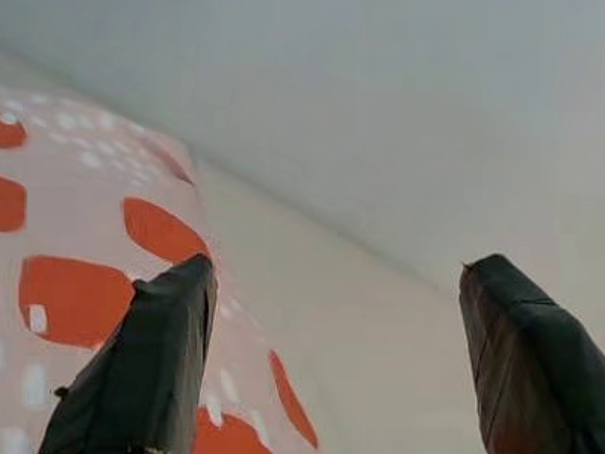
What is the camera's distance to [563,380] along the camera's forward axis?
7.4 centimetres

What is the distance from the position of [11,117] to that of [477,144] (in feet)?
2.138

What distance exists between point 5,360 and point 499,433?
0.169m

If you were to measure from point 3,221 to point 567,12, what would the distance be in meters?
0.785

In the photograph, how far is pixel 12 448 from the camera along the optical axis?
0.178 metres

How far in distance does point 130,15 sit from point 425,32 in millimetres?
389

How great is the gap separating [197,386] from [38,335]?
0.497 feet

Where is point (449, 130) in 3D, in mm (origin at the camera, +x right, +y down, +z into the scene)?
(200, -131, 846)

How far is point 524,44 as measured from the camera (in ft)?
2.692

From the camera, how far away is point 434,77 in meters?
0.826

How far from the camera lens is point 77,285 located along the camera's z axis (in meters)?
0.251

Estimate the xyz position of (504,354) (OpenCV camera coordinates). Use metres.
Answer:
(0.028, 0.018, 0.089)

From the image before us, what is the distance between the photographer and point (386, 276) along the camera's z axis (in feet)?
2.894

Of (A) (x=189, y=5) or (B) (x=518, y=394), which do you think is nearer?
(B) (x=518, y=394)

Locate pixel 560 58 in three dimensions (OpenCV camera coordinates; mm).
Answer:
(342, -225, 827)

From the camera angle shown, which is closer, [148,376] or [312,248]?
[148,376]

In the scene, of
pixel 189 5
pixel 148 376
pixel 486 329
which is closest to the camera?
pixel 148 376

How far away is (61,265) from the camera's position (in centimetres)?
25.5

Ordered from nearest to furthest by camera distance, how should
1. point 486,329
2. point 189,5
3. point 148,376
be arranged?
point 148,376 < point 486,329 < point 189,5

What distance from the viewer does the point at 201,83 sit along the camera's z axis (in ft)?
2.667

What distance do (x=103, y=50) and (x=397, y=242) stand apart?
48.6cm

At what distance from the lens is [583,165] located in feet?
2.844
